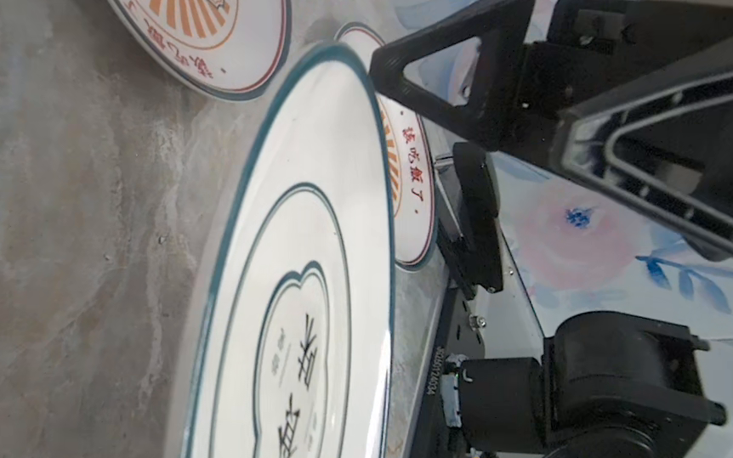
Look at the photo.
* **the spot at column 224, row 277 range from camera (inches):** 4
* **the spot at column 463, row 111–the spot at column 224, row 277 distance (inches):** 8
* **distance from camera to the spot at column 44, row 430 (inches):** 7
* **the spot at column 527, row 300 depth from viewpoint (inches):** 32
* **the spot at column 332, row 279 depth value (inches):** 7
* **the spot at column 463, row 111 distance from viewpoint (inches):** 11
